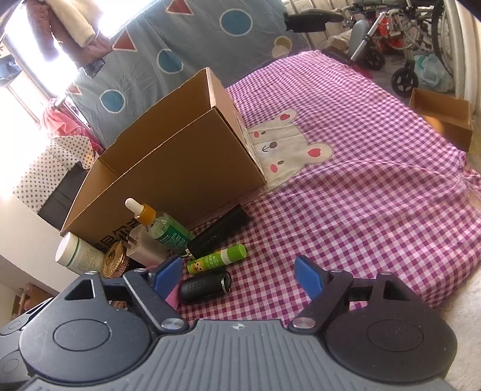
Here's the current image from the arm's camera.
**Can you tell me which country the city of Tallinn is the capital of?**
Estonia

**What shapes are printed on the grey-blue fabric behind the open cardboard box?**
Circles and triangles

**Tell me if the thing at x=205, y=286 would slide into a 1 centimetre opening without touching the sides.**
No

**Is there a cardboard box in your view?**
Yes

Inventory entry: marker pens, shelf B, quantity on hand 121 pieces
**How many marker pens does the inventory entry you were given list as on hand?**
121 pieces

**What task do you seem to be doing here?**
Picking up or sorting small items

